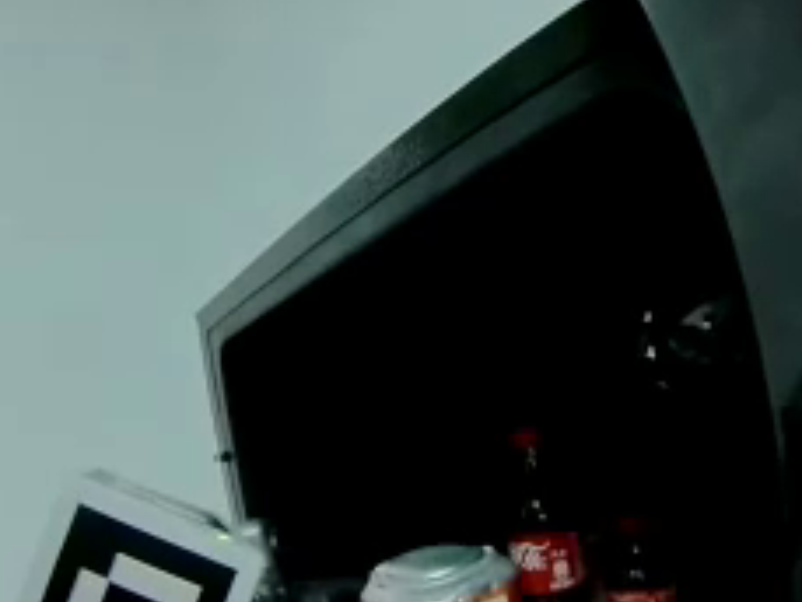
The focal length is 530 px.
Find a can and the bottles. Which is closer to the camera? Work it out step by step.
Can: pixel (436, 596), depth ≈ 18.5 cm
Bottles: pixel (548, 530), depth ≈ 38.4 cm
Depths: 18.5 < 38.4
Closer: can
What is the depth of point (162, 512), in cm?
14.5
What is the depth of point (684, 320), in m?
0.161
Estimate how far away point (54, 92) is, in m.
0.868
